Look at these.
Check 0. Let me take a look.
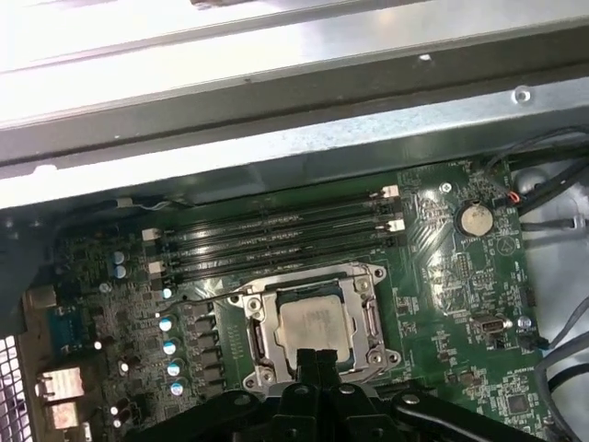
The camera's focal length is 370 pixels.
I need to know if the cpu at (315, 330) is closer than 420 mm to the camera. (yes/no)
yes

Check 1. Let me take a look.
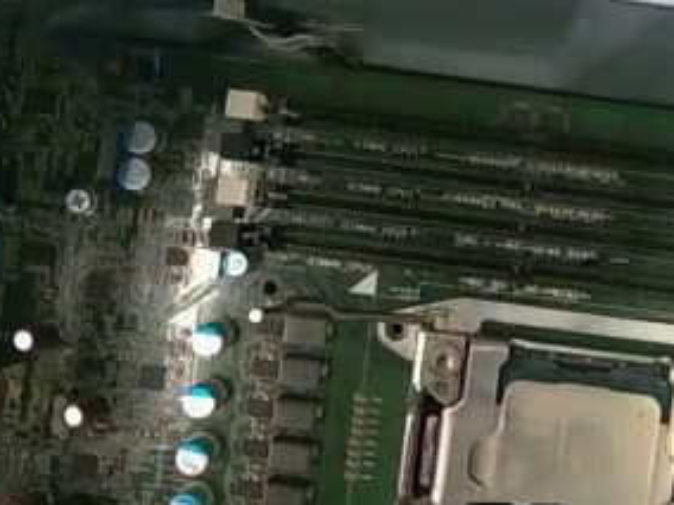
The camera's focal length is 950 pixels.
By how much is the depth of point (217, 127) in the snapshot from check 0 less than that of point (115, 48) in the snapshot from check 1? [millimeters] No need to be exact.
152 mm

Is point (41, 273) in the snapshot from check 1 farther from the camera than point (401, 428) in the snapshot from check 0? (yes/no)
yes

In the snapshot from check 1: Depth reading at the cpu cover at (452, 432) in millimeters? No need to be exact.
approx. 228 mm

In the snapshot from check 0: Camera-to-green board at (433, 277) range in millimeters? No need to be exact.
approx. 235 mm

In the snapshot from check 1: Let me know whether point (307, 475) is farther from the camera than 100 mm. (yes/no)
yes

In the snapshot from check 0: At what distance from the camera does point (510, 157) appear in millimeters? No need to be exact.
approx. 248 mm

